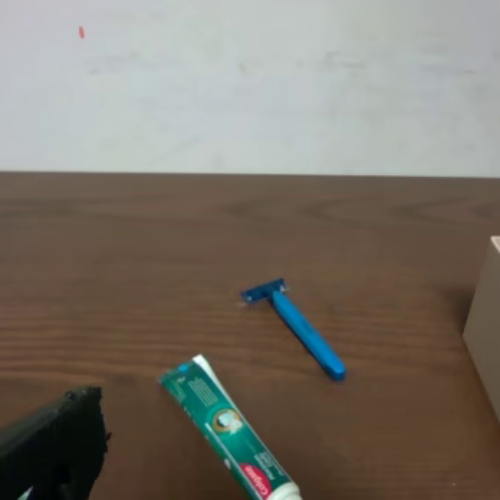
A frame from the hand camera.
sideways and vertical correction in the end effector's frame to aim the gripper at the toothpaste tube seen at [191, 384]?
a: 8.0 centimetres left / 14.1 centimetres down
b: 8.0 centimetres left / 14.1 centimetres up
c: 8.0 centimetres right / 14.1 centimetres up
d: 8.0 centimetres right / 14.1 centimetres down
a: 8.0 centimetres left / 14.1 centimetres down
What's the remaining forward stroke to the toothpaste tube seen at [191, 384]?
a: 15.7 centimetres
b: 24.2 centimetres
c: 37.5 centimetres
a: 15.7 centimetres
